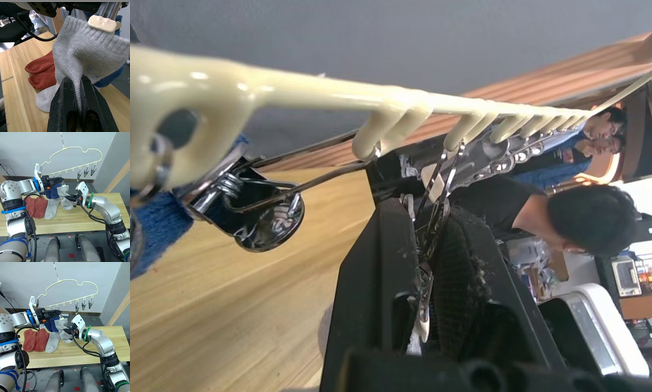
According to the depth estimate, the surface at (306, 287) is 0.41 m from the camera.
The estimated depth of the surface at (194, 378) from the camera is 0.27 m.
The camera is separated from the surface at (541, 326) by 0.06 m.
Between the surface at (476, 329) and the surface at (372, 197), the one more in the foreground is the surface at (476, 329).
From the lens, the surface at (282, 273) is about 0.39 m away.
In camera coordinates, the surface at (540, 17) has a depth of 0.39 m.
